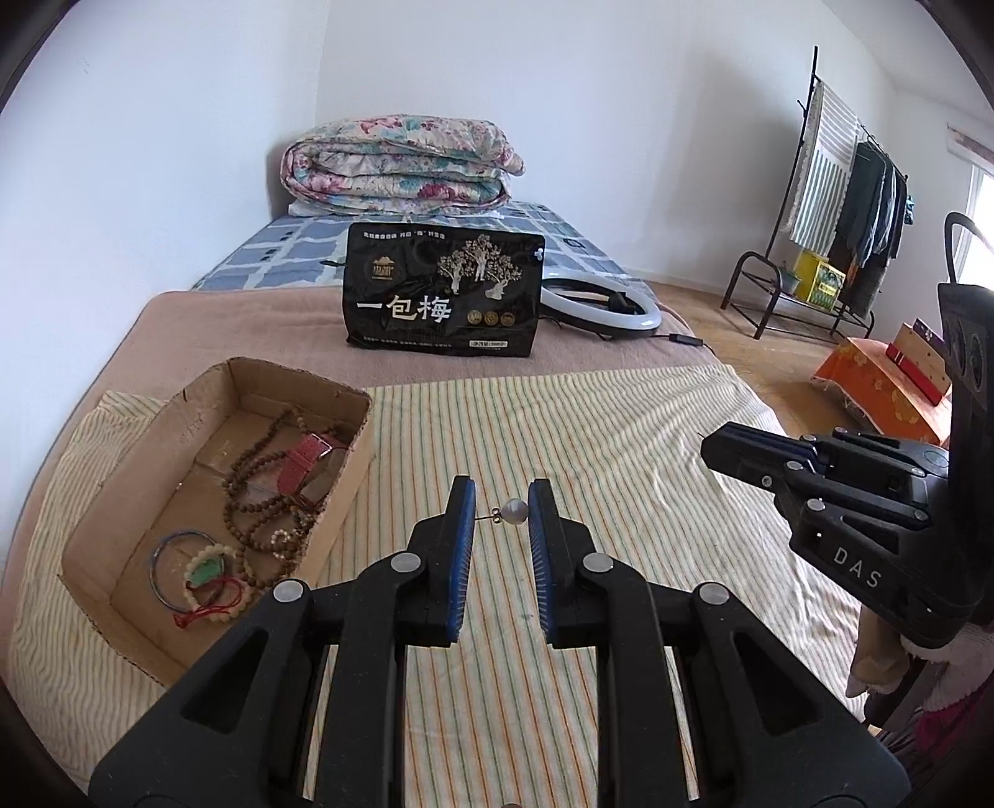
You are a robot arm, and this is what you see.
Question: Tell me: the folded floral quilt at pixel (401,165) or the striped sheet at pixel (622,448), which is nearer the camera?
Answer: the striped sheet

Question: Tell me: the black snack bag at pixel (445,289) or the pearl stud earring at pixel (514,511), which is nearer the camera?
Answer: the pearl stud earring

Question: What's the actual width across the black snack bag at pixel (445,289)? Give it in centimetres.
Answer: roughly 15.1 centimetres

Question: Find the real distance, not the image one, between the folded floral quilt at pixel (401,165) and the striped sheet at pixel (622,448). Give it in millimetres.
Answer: roughly 1031 millimetres

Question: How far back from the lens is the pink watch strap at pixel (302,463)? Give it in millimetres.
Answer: roughly 227 millimetres

